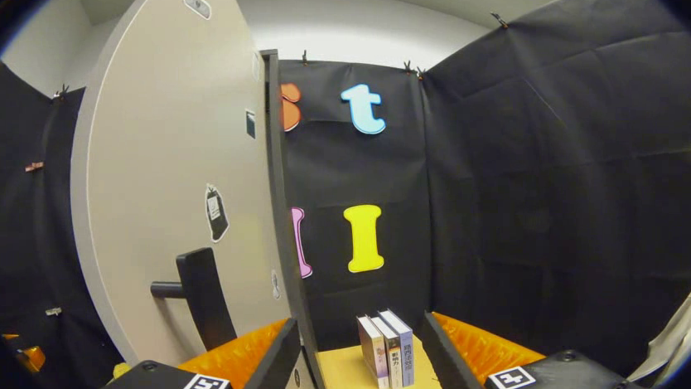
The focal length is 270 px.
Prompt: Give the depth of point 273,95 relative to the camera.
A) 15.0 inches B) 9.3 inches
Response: A

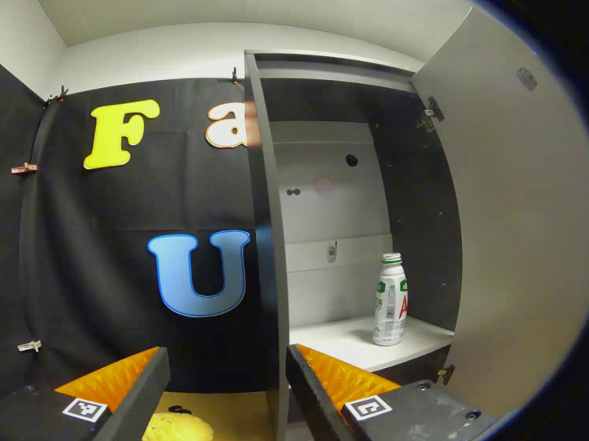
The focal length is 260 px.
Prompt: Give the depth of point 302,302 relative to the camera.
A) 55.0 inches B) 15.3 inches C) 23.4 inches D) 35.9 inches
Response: C

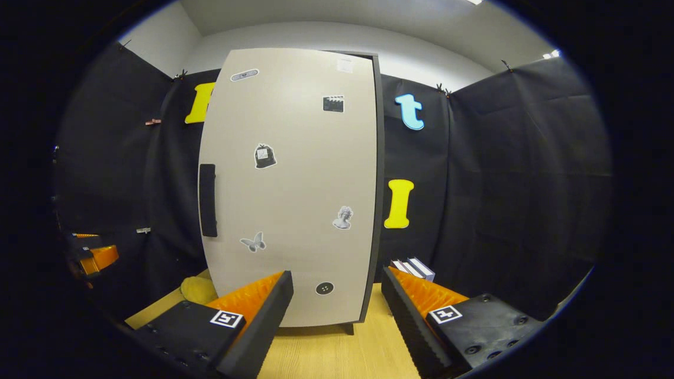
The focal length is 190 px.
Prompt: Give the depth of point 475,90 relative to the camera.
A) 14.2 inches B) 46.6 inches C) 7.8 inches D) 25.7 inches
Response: D

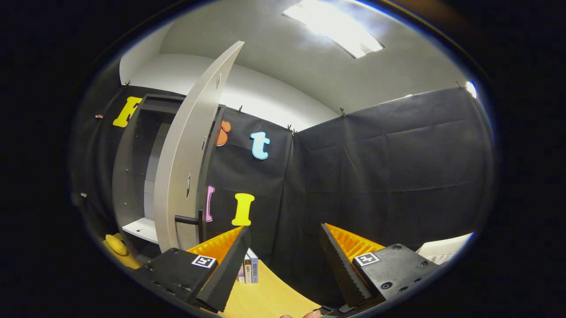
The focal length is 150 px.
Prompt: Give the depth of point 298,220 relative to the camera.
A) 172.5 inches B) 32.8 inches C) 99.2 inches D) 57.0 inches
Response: B

